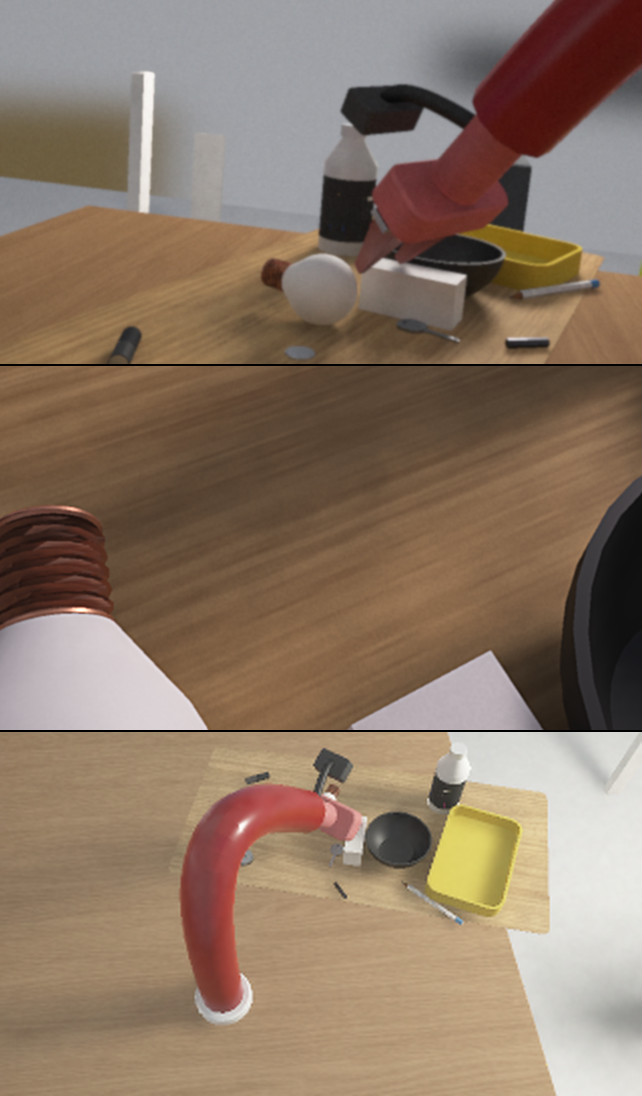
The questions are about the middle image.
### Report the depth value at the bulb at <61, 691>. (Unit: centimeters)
11.0 cm

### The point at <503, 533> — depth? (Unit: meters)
0.196 m

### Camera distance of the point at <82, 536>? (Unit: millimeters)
142 mm

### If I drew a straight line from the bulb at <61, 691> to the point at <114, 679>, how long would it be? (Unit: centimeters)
1.0 cm

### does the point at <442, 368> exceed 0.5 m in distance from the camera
nope

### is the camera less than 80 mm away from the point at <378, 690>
nope

